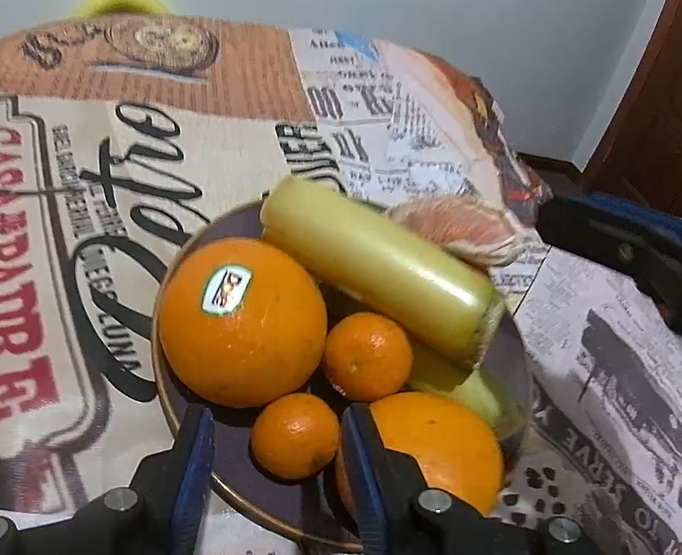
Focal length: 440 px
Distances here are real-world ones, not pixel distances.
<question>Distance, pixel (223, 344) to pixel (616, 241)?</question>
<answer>around 12.9 cm</answer>
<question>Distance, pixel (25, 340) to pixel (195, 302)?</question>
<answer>around 8.9 cm</answer>
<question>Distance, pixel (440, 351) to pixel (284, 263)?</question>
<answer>around 7.0 cm</answer>
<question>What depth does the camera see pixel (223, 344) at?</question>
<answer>around 13.9 cm</answer>
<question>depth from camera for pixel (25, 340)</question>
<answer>around 15.4 cm</answer>
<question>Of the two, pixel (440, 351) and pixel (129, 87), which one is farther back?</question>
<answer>pixel (129, 87)</answer>
